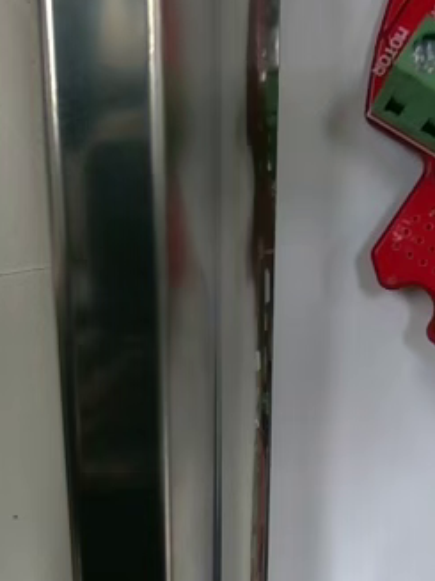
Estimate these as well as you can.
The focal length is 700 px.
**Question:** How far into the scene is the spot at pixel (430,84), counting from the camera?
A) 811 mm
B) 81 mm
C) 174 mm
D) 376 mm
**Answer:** B

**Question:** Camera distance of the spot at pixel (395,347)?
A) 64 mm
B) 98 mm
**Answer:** B

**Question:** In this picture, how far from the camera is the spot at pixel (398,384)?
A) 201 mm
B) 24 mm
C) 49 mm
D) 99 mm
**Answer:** D

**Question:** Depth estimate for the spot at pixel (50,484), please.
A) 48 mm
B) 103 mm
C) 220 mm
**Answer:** B

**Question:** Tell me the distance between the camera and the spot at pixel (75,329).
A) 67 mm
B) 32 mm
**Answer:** A

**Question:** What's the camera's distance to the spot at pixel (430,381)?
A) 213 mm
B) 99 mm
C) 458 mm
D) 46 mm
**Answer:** B

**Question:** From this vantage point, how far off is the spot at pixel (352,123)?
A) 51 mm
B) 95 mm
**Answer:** B

